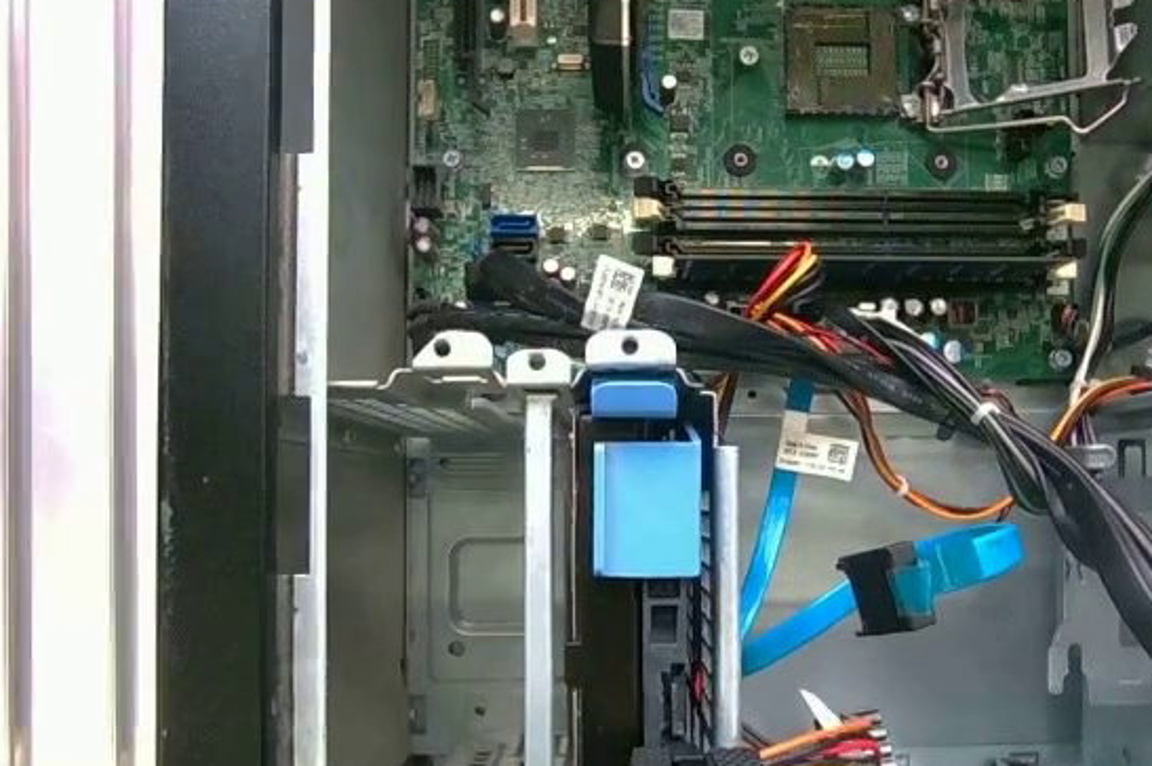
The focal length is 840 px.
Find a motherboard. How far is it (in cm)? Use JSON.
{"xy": [681, 114], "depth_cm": 30.3}
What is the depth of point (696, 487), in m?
0.162
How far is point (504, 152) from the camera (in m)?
0.302
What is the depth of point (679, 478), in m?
0.162
